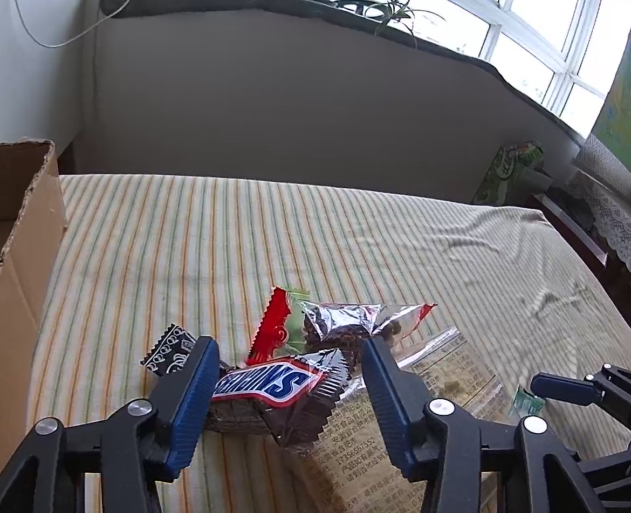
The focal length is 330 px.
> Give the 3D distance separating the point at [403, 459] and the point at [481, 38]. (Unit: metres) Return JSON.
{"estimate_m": 1.913}
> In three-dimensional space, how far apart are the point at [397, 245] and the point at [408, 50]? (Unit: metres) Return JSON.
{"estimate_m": 0.557}
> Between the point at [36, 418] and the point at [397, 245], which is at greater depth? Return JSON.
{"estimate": "point at [397, 245]"}
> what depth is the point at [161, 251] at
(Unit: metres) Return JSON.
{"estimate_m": 0.197}
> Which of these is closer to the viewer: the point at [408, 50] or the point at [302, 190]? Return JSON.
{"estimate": "point at [302, 190]"}
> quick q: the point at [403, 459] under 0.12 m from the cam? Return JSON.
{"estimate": true}
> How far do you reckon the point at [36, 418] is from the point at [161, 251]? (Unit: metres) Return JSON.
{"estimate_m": 0.130}
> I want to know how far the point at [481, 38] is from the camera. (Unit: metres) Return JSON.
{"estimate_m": 1.300}
